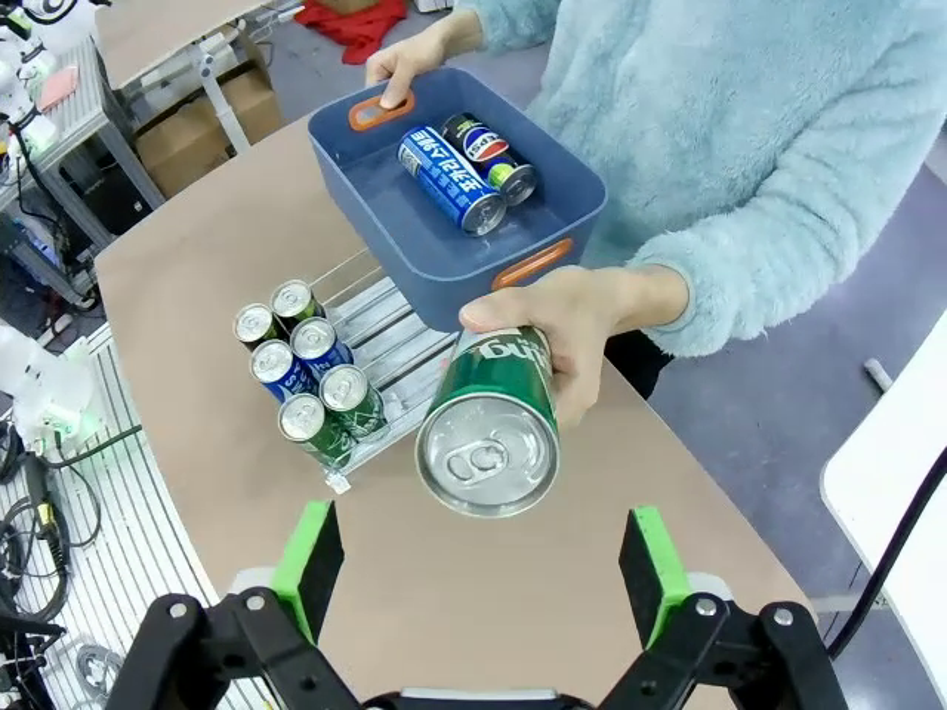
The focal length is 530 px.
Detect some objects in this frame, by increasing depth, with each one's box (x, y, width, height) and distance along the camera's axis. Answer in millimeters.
blue soda can: [398, 126, 108, 109]; 497 mm
black soda can: [442, 112, 97, 94]; 502 mm
blue soda can: [250, 340, 67, 62]; 557 mm
blue soda can: [290, 317, 64, 63]; 567 mm
white wire rack: [312, 250, 145, 244]; 701 mm
white wire rack: [0, 325, 275, 385]; 745 mm
cardboard box: [136, 52, 148, 146]; 1716 mm
red cloth: [294, 0, 113, 65]; 2371 mm

